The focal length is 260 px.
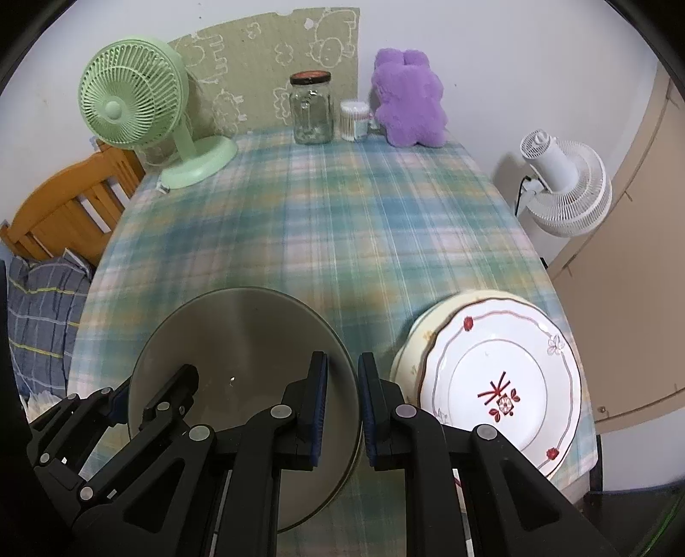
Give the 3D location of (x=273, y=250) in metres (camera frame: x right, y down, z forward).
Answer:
(-0.081, -0.053, 0.311)

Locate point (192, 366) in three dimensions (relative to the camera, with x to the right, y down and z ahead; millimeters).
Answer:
(-90, 44, 137)

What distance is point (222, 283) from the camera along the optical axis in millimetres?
287

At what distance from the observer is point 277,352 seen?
0.486ft

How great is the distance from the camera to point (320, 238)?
0.318 m

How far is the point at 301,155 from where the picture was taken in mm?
420

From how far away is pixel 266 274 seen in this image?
29.3cm

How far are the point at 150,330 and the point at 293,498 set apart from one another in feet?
0.872

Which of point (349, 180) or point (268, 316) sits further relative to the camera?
point (349, 180)

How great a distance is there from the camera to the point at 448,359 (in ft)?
0.655

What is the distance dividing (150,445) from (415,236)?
12.89 inches

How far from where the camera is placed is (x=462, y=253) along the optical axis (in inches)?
12.05

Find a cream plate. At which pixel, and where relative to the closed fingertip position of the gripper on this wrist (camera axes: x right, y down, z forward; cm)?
(411,343), offset (5.7, 0.4, 7.9)

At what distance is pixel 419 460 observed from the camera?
0.185 feet

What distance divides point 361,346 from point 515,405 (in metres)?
0.162

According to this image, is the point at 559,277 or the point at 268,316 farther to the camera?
the point at 559,277

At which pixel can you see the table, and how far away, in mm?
(343,223), 330 mm

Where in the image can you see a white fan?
[561, 184]

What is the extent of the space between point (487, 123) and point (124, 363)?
2.847 ft

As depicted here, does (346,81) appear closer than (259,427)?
No
